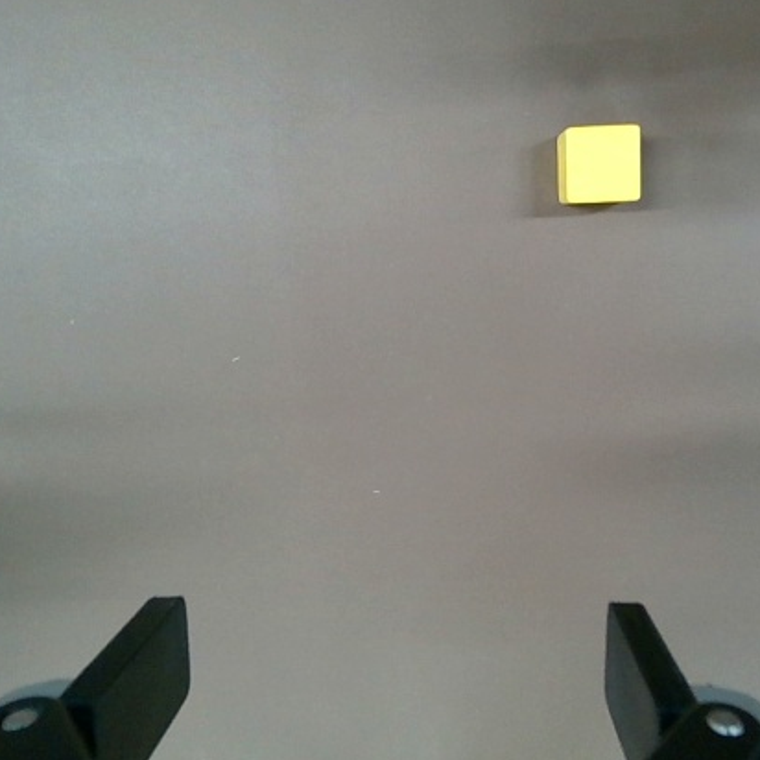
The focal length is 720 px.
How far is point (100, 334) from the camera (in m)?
0.558
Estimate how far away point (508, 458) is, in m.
0.568
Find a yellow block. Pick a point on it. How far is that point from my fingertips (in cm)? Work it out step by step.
Where the fingertips would meet: pixel (404, 620), depth ≈ 16.4 cm
Yellow block: pixel (600, 155), depth ≈ 46.8 cm
Ahead = object depth - fingertip depth = 46.8 - 16.4 = 30.4 cm
Right of the fingertips ≈ 10.9 cm
Down from the fingertips ≈ -19.4 cm
Straight-line distance = √(ahead² + right² + down²) = √(30.4² + 10.9² + (-19.4)²) = 37.7 cm
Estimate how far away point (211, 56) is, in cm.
51.4
